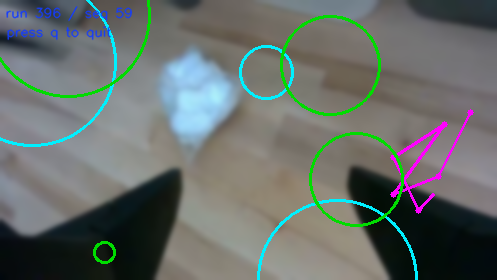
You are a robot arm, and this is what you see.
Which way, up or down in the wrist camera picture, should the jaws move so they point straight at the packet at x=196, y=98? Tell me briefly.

Looks like up.

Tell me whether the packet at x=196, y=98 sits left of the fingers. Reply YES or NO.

YES

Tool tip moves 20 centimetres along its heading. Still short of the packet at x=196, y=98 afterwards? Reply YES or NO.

NO

